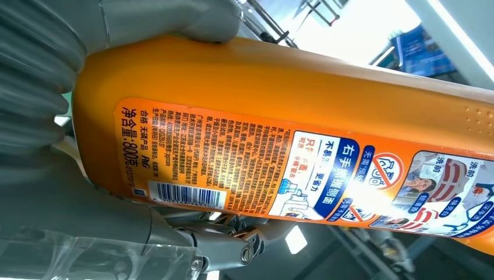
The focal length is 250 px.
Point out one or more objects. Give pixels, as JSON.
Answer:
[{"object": "barcode", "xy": [188, 195]}]

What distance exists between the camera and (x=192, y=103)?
8.9 cm

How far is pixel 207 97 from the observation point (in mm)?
89

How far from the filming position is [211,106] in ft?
0.293
